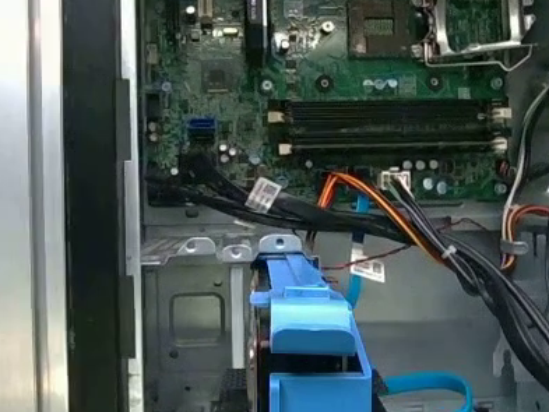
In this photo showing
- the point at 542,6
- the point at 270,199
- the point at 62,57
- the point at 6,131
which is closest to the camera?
the point at 62,57

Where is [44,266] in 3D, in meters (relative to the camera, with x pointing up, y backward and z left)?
(-0.041, -0.378, 0.158)

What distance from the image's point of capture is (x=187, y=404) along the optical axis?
0.380 meters

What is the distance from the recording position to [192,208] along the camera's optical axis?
13.94 inches

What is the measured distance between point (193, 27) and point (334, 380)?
0.300 metres

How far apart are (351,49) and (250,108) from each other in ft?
0.257

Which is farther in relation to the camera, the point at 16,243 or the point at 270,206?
the point at 16,243

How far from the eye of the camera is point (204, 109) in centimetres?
36.3

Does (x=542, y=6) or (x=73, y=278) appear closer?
(x=73, y=278)

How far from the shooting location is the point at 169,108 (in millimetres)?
362

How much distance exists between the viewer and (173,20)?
1.173 feet

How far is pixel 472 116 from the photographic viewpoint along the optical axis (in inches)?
14.52

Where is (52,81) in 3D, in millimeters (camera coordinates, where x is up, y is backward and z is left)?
(86, -377, 154)

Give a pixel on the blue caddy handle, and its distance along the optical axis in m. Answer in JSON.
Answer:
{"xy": [308, 400], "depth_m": 0.112}

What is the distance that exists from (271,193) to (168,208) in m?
0.092

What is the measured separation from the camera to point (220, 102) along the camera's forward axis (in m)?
0.364

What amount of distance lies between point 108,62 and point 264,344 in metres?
0.134

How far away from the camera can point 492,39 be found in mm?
373
